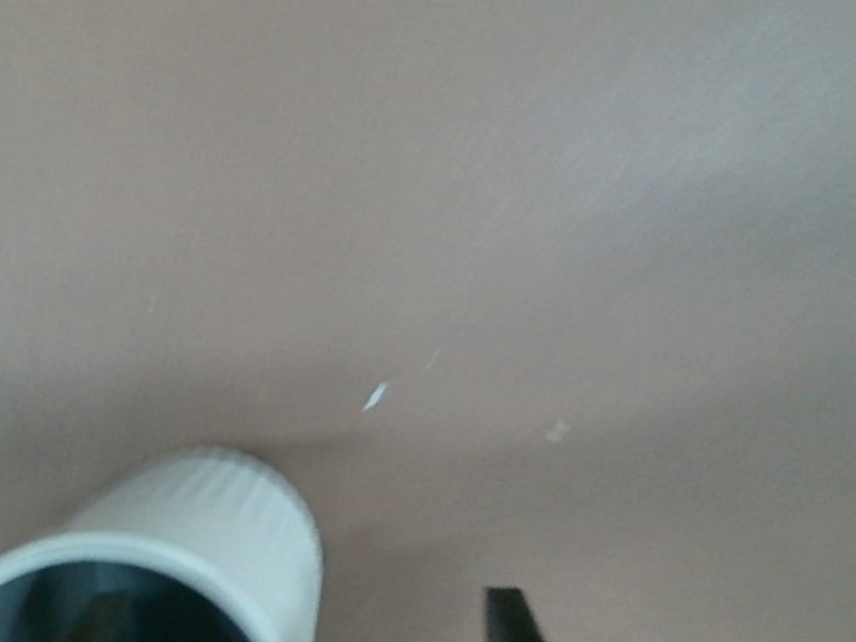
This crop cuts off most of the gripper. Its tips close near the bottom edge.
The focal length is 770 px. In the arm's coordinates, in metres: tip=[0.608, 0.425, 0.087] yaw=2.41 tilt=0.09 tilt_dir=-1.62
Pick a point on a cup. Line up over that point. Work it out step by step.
Cup: pixel (216, 553)
Spot straight below the gripper: (340, 505)
Offset right in the picture ≈ -0.021 m
Offset up in the picture ≈ 0.012 m (measured in the arm's xy plane; from this camera angle, the point appears below the landing spot)
Picture right, in the arm's axes = (cos(yaw), sin(yaw)) = (cos(2.41), sin(2.41)) = (-0.744, 0.668)
Picture up, in the arm's axes = (-sin(yaw), cos(yaw)) = (-0.668, -0.744)
Move = offset right × picture right + offset up × picture up = -0.021 × (-0.744, 0.668) + 0.012 × (-0.668, -0.744) = (0.008, -0.023) m
New position = tip + move = (0.608, 0.425) + (0.008, -0.023) = (0.616, 0.402) m
Length of the move = √(0.008² + (-0.023)²) = 0.024 m
Lined up to begin with (within 0.02 m)? 0.024 ≥ 0.02, so no
